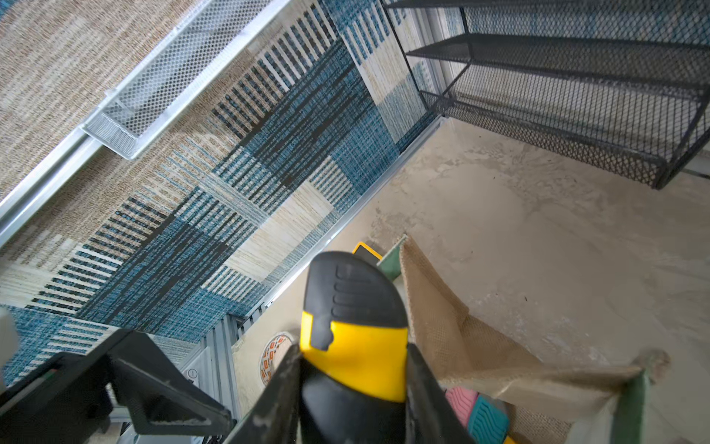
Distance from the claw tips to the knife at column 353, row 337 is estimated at 0.024 m.
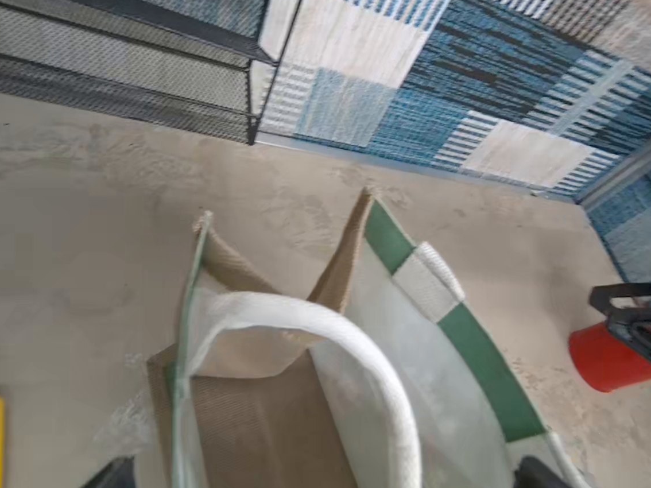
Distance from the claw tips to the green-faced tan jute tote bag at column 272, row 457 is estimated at 0.300 m.
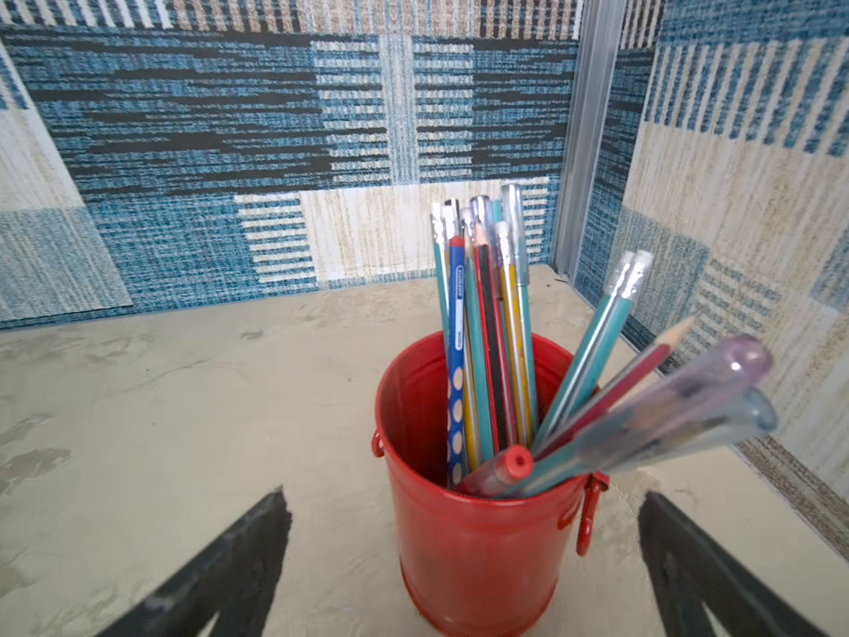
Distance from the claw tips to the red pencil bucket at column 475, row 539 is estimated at 0.044 m.
